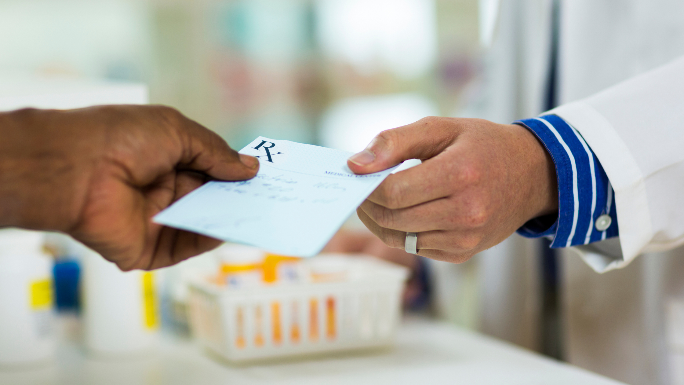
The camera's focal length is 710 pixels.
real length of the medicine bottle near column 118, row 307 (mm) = 113
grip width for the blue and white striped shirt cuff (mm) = 99
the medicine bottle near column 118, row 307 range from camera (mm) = 679
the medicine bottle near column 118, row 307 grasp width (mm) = 74
